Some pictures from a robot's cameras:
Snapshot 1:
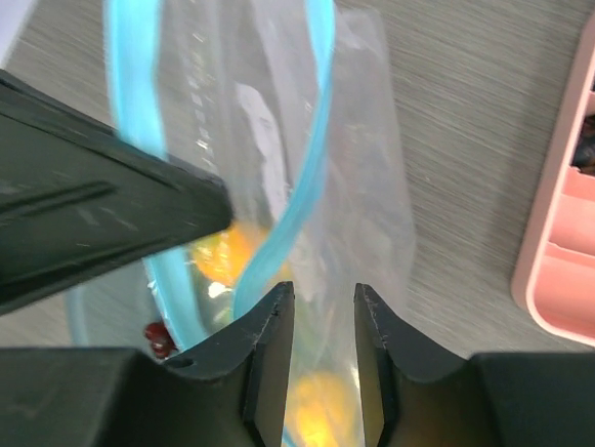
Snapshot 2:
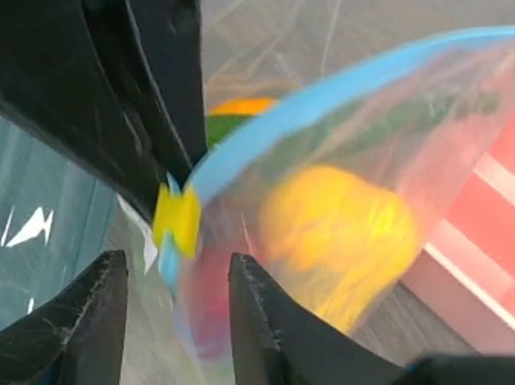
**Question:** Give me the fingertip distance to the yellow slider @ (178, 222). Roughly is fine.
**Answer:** I'd put it at 2 centimeters.

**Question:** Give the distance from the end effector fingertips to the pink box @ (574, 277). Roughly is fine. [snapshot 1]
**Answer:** Close to 31 centimeters.

